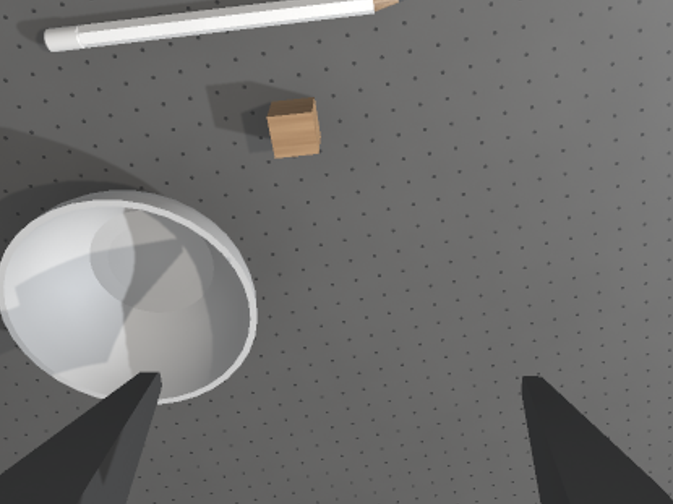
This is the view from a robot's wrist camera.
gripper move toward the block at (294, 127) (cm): 2.8 to the left, 0.9 up and 14.3 forward
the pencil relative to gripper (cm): 5.7 to the left, 5.1 up and 15.1 forward
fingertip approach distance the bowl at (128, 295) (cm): 15.4
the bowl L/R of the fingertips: left
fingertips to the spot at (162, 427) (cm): 26.7
